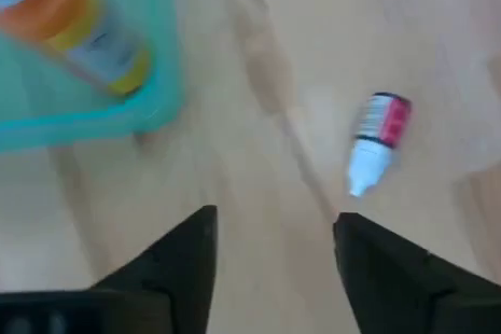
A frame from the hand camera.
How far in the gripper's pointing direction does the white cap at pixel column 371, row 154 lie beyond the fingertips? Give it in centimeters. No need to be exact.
~5 cm
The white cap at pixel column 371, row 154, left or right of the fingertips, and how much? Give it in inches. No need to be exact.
right 2 in
